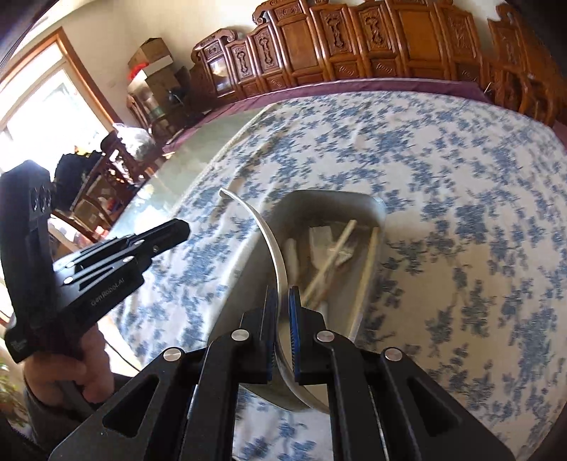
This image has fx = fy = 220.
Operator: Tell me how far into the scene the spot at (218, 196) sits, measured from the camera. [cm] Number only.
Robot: 41.2
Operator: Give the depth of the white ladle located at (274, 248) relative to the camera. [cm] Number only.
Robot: 15.2
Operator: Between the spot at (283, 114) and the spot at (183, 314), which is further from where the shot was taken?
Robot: spot at (283, 114)
